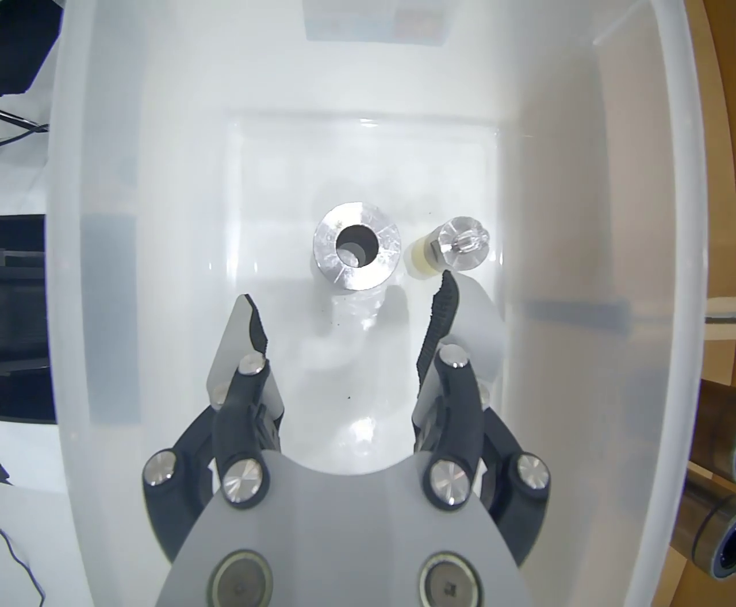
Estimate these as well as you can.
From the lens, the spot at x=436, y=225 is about 172 millimetres away.
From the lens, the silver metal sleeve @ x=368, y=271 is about 118 millimetres away.
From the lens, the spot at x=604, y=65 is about 99 millimetres away.
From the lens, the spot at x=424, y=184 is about 170 millimetres away.
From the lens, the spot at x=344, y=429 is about 173 millimetres away.
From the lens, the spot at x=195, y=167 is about 153 millimetres away.
